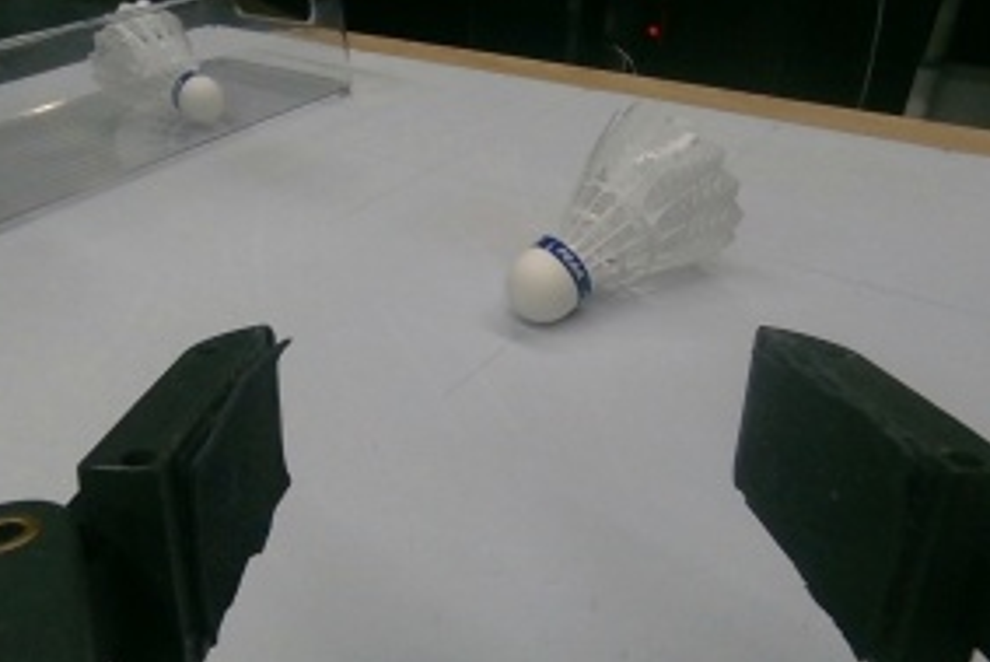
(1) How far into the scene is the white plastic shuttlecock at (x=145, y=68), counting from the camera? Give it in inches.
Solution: approx. 14.7 inches
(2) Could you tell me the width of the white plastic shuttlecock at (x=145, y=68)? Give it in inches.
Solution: approx. 1.6 inches
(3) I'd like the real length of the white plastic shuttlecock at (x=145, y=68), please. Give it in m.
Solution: approx. 0.059 metres
